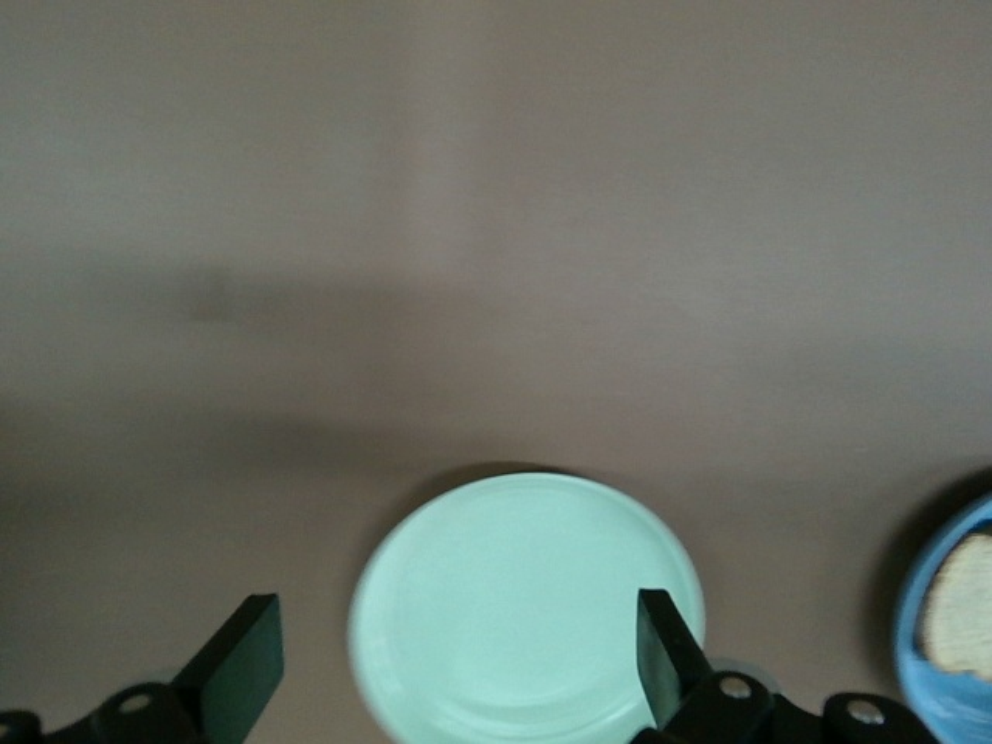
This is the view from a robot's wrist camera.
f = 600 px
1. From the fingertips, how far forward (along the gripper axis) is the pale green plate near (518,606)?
About 188 mm.
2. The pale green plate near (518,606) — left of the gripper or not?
No.
